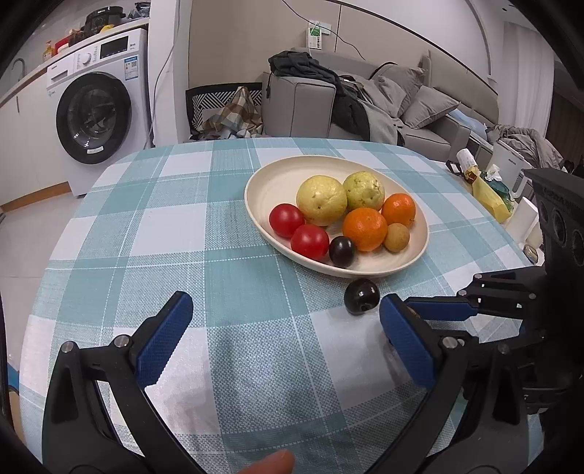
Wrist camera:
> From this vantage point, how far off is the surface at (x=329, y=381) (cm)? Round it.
12
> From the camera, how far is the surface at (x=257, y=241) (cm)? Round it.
21
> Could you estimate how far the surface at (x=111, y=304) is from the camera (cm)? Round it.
13
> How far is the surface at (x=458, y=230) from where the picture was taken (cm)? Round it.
25
